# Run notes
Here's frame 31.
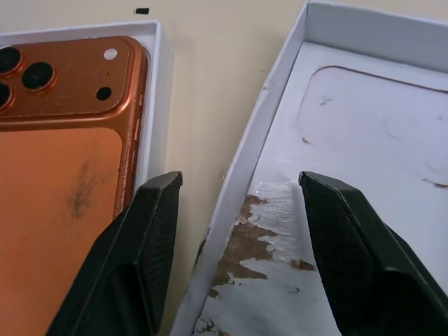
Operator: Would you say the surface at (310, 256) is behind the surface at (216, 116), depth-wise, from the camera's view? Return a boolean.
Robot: False
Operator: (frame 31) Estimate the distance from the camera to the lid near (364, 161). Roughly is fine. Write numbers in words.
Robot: Four inches.
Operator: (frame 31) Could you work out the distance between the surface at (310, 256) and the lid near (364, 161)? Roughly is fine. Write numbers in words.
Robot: Two inches.
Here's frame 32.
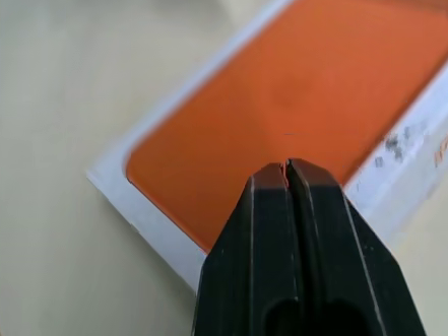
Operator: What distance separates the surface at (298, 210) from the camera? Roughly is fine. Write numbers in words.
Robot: Three inches.
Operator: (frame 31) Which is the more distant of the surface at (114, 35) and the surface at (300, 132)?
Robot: The surface at (114, 35).
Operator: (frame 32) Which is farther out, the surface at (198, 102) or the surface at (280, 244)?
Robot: The surface at (198, 102).
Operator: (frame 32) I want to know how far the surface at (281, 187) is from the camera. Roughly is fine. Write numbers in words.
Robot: Three inches.
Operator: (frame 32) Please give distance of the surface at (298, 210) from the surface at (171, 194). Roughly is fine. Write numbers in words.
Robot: Two inches.
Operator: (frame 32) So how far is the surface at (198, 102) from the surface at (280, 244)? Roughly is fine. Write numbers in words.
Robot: Three inches.
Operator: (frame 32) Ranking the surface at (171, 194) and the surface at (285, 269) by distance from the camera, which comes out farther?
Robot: The surface at (171, 194).
